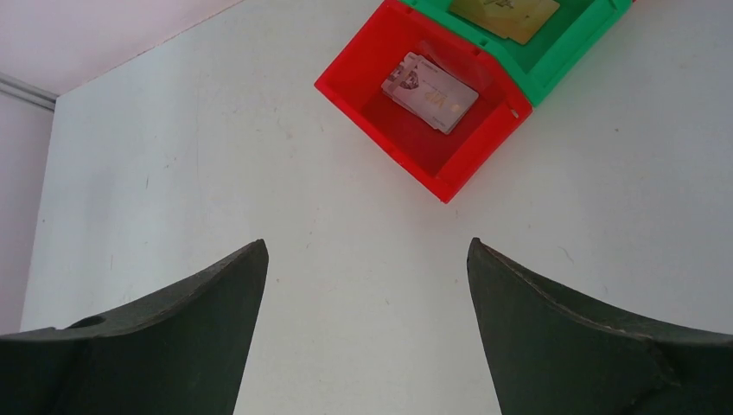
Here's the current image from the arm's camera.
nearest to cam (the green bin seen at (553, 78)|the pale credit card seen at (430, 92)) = the green bin
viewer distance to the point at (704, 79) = 32 cm
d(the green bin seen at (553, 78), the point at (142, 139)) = 63 cm
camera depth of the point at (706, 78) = 31 cm
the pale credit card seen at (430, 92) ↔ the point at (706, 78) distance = 24 cm
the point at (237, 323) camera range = 12 cm
